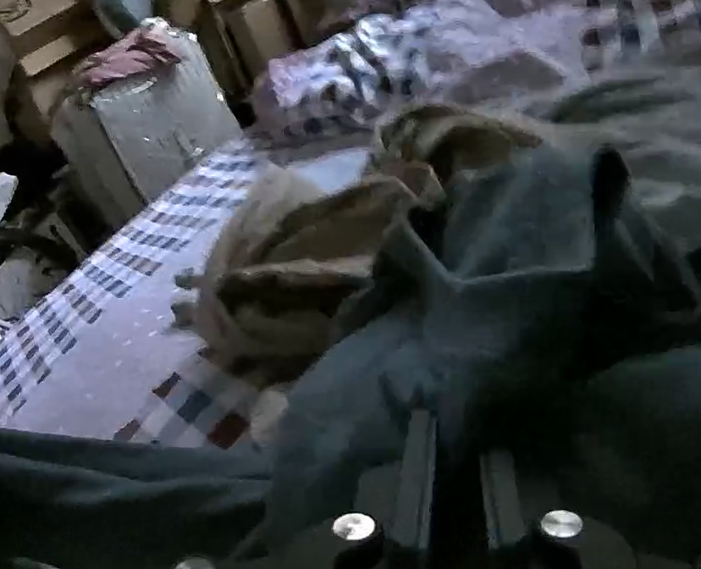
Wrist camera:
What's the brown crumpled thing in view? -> It looks like a rumpled piece of brown cloth or clothing.
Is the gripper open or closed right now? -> open, with a gap between the jaws
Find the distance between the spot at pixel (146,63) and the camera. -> 119.1 cm
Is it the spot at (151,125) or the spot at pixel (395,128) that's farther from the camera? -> the spot at (151,125)
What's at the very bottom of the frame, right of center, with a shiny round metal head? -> part of the gripper
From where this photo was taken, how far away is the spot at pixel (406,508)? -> 8.3 cm
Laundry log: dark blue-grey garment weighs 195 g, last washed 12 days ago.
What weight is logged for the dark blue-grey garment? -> 195 g
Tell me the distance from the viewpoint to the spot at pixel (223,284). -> 31.9 cm
